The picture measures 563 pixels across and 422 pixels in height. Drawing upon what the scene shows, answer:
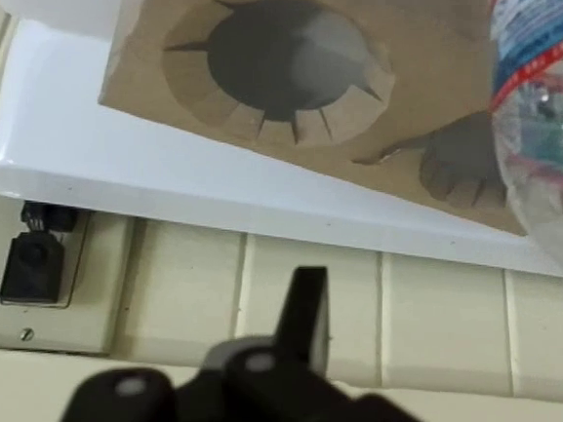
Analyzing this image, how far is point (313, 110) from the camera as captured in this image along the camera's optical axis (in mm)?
286

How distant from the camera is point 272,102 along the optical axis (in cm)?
28.6

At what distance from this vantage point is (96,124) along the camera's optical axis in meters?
0.375

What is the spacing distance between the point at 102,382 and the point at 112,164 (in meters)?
0.270

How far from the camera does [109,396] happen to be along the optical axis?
108mm

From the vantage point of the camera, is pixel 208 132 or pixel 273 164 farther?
pixel 273 164

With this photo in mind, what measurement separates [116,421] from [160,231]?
0.327 meters

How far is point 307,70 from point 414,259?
0.190 meters

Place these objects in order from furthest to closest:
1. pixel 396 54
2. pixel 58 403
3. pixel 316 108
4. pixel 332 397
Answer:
pixel 58 403 → pixel 316 108 → pixel 396 54 → pixel 332 397

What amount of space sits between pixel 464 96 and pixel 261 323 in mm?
199

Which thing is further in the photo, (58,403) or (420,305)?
(420,305)

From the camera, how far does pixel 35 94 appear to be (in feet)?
1.228

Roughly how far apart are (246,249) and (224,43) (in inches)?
7.14

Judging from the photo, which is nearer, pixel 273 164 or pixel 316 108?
pixel 316 108

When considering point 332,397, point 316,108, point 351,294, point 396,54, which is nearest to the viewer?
point 332,397

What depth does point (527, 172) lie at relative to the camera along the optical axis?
15.6cm

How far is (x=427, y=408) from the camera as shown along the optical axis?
0.386m

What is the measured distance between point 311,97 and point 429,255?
0.538ft

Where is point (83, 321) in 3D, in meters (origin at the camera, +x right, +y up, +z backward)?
(-0.100, -0.057, -0.387)

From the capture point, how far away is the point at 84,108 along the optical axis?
0.376 meters

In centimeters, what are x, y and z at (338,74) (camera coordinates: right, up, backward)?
(2.2, 5.3, -28.0)

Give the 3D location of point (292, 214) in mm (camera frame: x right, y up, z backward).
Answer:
(6, -2, -384)

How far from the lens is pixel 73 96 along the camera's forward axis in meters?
0.377
